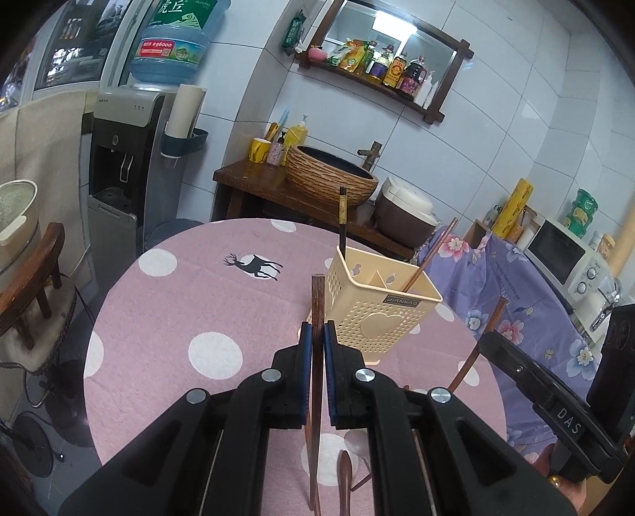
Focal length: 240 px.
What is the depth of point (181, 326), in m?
0.28
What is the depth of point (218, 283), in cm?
36.7
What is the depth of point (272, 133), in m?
1.02
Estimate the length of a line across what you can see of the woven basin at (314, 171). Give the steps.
Physical size ≈ 33.9 cm
Edge pixels: (286, 160), (370, 196)
Apparent size = √((370 − 286)² + (196 − 160)²) = 91 px
